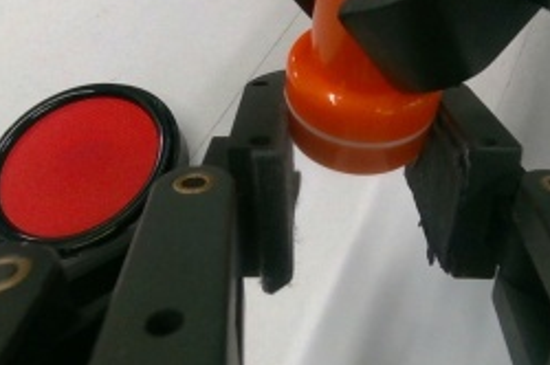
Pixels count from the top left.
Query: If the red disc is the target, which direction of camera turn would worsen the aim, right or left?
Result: right
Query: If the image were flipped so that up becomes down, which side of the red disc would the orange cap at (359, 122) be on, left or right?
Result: right
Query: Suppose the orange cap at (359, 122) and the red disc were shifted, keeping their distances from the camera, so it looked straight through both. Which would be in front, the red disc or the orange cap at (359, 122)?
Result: the orange cap
